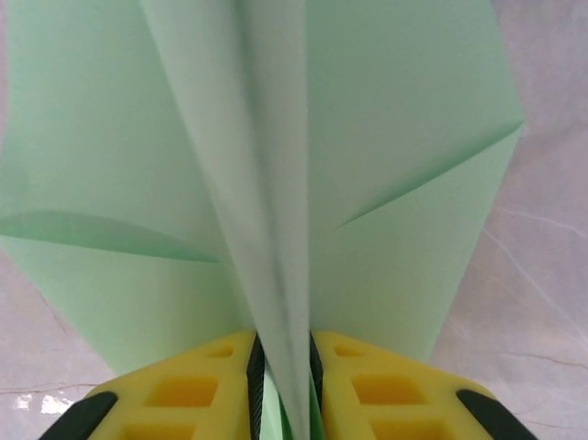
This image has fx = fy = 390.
Input: In this image, is the paper plane @ 262,141 less than 2.9 cm from the tips of the fingers? True or false?
Output: false
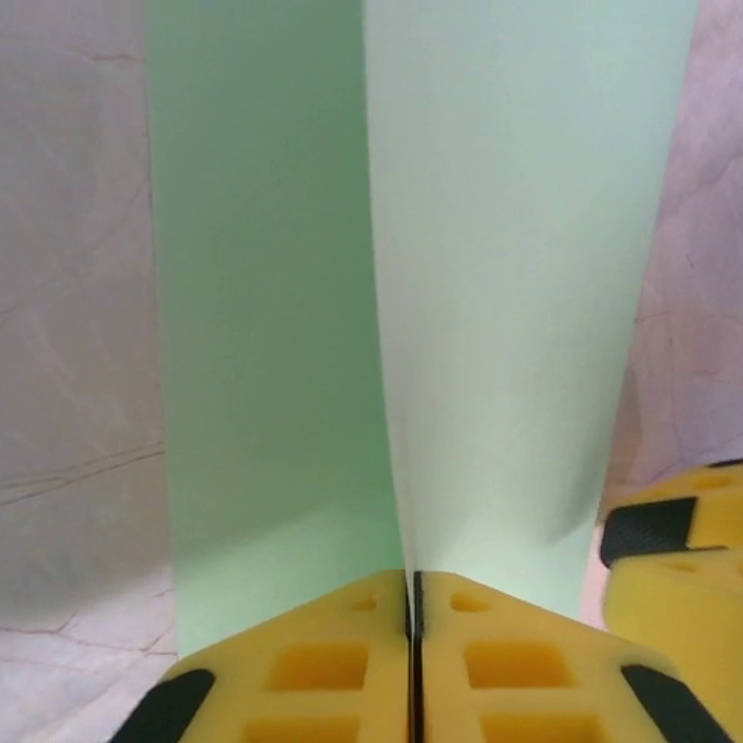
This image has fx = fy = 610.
Input: In this image, is the plane @ 519,263 less than 3.4 cm from the tips of the fingers? True or false?
Output: false
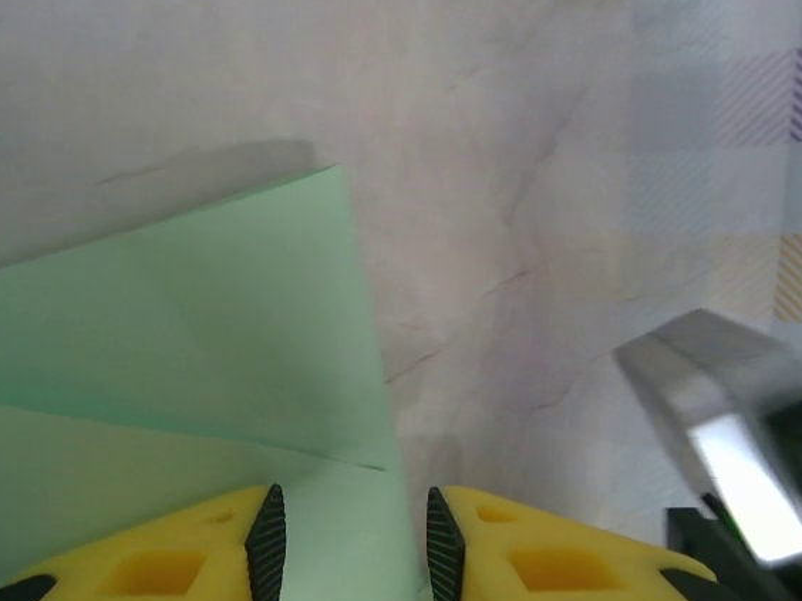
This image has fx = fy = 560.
Input: In this image, is the green paper @ 188,331 less than 9 cm from the tips of the fingers? True or false?
Output: true
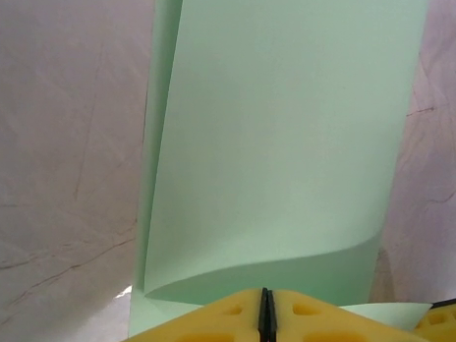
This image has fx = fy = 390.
Input: In this image, is the paper @ 280,123 less than 4 cm from the tips of the fingers? True or false?
Output: false
